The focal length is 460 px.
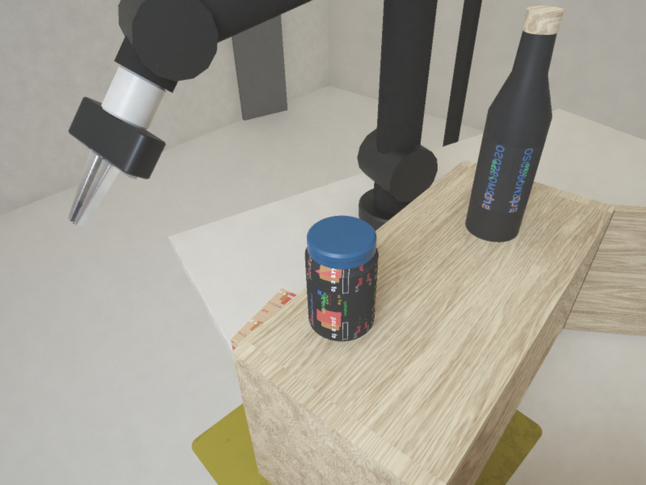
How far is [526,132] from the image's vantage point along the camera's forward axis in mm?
437

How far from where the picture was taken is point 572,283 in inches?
25.03

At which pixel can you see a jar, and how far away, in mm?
[341,277], 357 mm

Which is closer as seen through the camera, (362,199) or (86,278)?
(362,199)

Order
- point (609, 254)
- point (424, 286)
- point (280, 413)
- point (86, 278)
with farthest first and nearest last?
1. point (86, 278)
2. point (609, 254)
3. point (424, 286)
4. point (280, 413)

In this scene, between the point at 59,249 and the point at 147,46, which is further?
the point at 59,249

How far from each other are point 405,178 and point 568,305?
330 millimetres

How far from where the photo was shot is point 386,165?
2.668 feet

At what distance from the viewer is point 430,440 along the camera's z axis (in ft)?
1.099

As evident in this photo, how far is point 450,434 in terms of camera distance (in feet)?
1.111

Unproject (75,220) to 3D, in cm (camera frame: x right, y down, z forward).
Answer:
(-34.1, -3.1, 63.7)

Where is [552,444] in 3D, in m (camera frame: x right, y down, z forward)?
(0.276, 0.242, 0.555)

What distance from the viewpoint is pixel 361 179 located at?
1064 mm

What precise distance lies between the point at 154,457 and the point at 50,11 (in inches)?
88.40

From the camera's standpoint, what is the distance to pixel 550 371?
637 millimetres

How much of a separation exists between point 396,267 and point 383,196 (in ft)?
1.332

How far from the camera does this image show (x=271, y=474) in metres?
0.505

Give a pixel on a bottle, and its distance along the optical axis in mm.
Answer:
[515, 132], 439 mm

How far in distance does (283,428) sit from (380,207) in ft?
1.823
